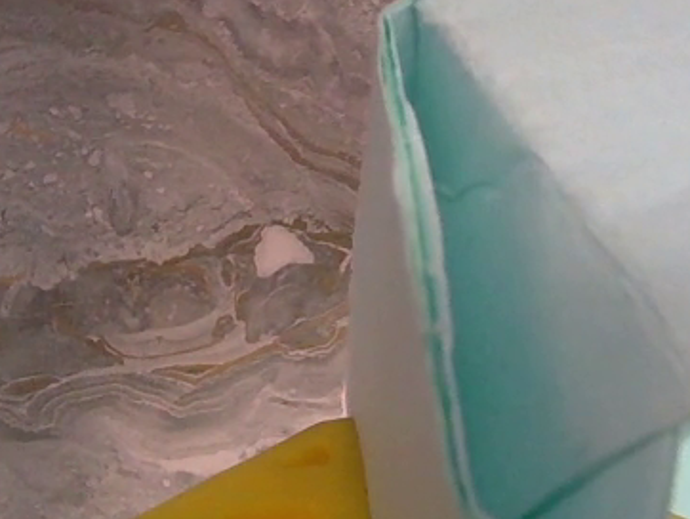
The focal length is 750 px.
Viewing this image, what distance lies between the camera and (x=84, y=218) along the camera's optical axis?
10.27 inches

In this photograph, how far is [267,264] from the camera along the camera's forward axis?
0.279 metres

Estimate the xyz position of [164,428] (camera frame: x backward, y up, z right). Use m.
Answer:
(-0.272, -0.058, -0.062)

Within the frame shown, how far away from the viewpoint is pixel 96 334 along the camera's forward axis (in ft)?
0.867

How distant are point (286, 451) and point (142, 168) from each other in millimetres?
199

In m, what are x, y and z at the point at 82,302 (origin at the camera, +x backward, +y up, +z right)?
(-0.263, -0.014, -0.089)

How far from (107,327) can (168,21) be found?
4.29 inches

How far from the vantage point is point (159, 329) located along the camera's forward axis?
0.270 meters

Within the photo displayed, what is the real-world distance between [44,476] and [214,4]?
17.2 centimetres

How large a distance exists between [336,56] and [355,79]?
0.011 metres

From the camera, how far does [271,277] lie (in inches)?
10.99

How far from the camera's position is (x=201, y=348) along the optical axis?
274 mm

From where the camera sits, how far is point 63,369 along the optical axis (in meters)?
0.262

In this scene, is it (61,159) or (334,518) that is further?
(61,159)

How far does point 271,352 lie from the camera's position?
28.0 cm

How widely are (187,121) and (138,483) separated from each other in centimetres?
12.7

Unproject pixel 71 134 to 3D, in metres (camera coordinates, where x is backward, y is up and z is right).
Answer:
(-0.258, 0.043, -0.093)

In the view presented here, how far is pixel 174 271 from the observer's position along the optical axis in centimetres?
27.0

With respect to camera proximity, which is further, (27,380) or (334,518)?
(27,380)

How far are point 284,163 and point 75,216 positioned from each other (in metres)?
0.075
